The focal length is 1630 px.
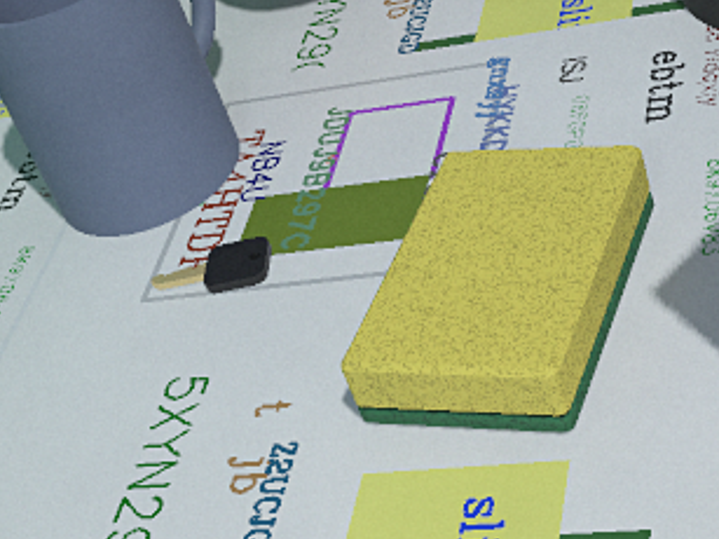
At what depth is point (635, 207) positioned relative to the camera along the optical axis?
0.51 m

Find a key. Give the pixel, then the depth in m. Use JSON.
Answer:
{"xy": [226, 268], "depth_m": 0.568}

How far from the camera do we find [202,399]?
522 millimetres

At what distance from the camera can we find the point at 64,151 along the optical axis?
1.935ft

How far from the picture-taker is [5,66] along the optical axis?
0.57 metres

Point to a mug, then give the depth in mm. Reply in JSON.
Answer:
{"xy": [106, 69], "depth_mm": 569}

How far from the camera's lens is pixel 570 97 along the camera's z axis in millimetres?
591

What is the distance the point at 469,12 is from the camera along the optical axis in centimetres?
65.9
